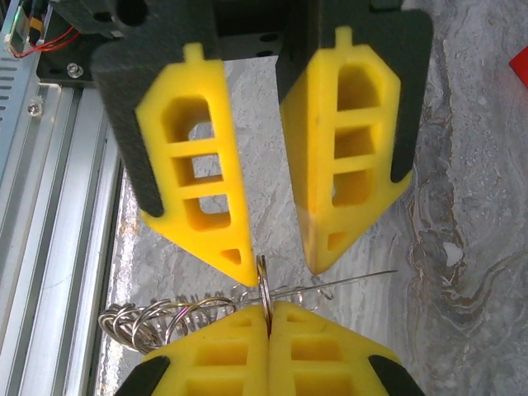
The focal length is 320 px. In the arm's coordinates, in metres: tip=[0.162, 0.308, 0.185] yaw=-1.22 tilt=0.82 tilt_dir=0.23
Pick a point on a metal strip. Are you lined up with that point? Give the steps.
Metal strip: at (50, 346)
Going straight down, the gripper lands at: (240, 322)
Gap right in the picture ~ -0.138 m
Gap up in the picture ~ -0.016 m
Picture right, in the arm's axes = (cos(yaw), sin(yaw)) = (cos(-1.22), sin(-1.22)) = (0.344, -0.939)
Picture up, in the arm's axes = (-sin(yaw), cos(yaw)) = (0.939, 0.344)
Move = gap right * picture right + gap up * picture up = -0.138 * (0.344, -0.939) + (-0.016) * (0.939, 0.344) = (-0.062, 0.124) m
Goal = tip + move = (0.162, 0.308) + (-0.062, 0.124) = (0.100, 0.432) m
Distance to move = sqrt((-0.062)**2 + 0.124**2) = 0.139 m
Lined up (within 0.02 m)? 0.139 >= 0.02, so no
